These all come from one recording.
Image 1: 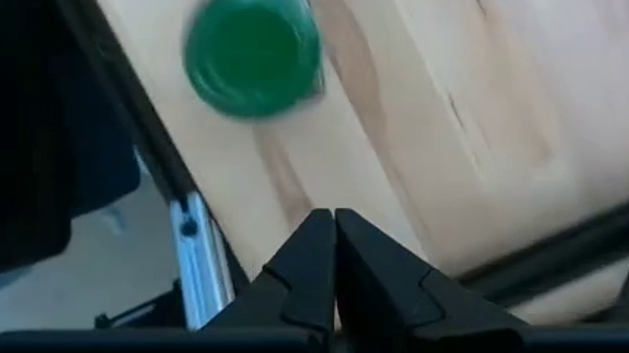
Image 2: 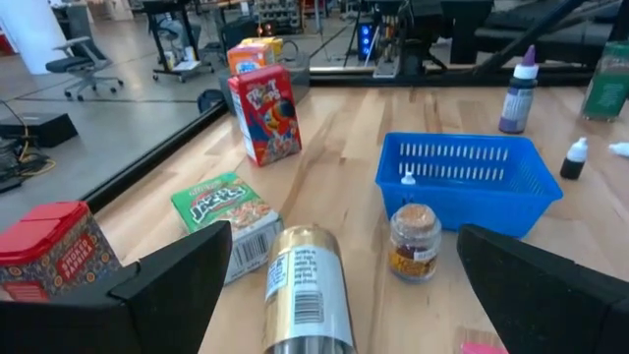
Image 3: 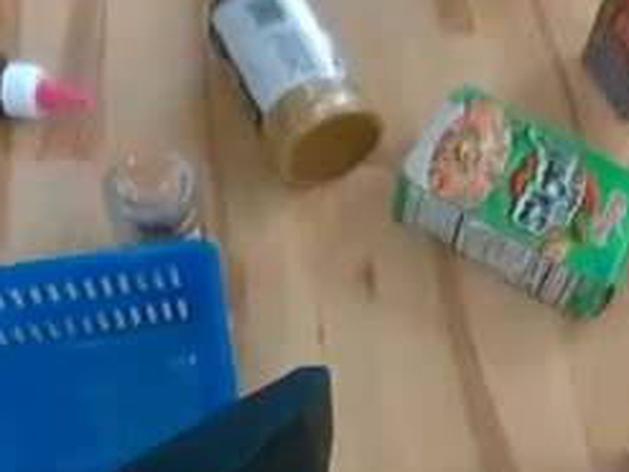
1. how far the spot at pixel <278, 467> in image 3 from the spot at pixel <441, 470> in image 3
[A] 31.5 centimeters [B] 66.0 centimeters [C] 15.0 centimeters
A
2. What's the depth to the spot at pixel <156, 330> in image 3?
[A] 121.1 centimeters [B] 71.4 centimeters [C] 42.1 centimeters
C
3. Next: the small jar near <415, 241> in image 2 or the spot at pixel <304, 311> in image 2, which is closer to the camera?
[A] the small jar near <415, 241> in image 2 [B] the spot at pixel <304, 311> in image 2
B
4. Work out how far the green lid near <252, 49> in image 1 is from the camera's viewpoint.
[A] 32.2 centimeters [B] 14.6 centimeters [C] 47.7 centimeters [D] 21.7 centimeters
B
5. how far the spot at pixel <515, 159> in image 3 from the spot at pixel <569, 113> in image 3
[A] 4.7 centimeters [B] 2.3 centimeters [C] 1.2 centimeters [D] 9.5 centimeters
D
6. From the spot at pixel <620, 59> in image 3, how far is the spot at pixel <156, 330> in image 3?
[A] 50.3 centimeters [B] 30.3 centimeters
B
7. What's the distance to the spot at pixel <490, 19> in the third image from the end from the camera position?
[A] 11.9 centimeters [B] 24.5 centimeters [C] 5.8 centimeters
B
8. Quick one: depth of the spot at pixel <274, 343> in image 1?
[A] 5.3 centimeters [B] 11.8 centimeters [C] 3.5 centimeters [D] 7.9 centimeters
C
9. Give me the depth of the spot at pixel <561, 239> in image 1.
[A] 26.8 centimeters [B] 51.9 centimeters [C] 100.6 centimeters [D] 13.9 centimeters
A
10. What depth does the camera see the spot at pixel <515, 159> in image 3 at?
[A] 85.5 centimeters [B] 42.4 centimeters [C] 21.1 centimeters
B
